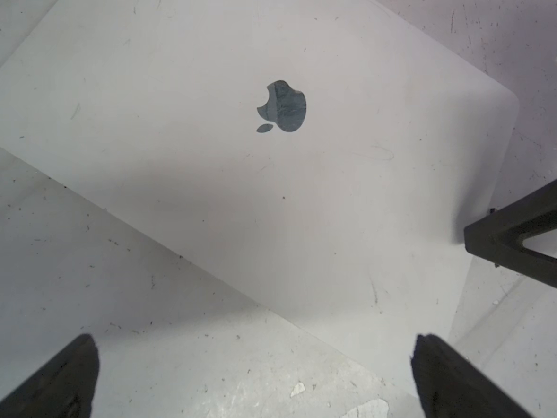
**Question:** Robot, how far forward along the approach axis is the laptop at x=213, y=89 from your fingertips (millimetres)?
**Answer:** 139

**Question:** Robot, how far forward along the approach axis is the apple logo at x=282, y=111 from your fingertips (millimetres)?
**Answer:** 137

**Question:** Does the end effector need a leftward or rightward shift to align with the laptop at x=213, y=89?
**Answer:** left

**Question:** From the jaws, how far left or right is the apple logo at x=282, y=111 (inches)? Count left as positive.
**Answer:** -0.5

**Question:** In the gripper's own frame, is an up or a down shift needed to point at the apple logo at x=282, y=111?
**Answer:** up

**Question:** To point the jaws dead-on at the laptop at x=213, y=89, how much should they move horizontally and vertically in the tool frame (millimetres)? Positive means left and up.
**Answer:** 30, 42

